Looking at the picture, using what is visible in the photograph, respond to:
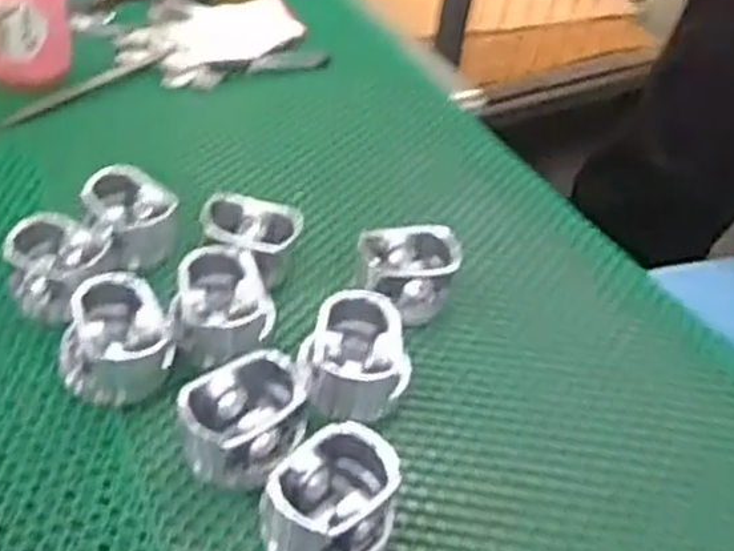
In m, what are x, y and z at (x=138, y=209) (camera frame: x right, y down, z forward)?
(-0.186, -0.054, 0.725)

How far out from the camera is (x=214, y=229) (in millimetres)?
688

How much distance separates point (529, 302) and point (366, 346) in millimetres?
167

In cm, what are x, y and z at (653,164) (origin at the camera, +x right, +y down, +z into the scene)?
(38.4, -15.7, 127.8)

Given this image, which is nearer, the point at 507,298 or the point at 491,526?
the point at 491,526

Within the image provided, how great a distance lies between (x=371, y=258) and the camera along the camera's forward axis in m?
0.711

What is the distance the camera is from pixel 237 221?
28.67 inches

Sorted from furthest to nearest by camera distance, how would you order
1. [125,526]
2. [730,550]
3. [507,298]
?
[507,298]
[730,550]
[125,526]

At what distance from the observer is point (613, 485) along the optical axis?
2.094 feet

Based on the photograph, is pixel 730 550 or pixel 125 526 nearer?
pixel 125 526

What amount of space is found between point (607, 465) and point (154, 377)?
30.7 centimetres

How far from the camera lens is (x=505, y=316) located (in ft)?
2.433

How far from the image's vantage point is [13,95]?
0.866m

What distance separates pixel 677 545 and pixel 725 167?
0.766 meters

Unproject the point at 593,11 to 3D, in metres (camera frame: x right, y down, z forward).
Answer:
(0.441, -0.523, 1.793)

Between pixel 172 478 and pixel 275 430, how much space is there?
7.1cm

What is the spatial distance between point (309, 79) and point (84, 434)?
0.514m

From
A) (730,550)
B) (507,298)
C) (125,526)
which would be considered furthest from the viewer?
(507,298)

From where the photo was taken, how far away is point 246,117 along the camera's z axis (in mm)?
919

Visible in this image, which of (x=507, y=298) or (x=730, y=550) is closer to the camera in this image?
(x=730, y=550)

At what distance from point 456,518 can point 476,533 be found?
0.047 ft

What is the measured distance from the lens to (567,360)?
0.721 meters

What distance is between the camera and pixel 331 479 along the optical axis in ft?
1.885
